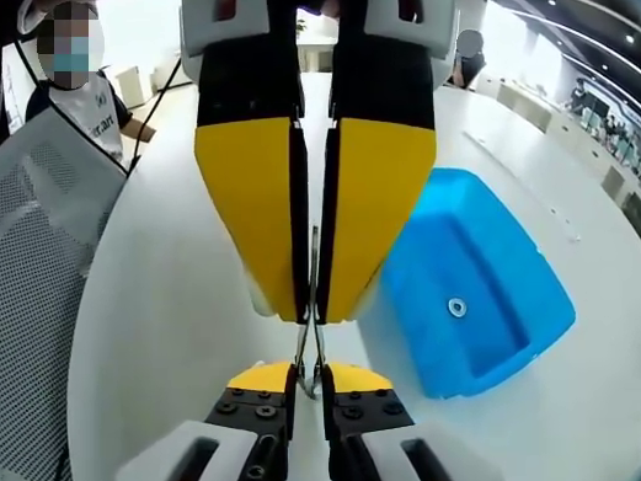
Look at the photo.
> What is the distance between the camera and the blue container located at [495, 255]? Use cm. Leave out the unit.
18.9
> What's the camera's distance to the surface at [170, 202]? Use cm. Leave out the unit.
24.0
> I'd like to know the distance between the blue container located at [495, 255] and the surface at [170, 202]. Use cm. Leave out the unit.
31.8
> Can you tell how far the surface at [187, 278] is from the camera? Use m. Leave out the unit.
0.179
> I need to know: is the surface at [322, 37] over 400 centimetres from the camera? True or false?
False.
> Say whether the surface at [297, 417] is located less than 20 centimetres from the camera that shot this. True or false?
True.
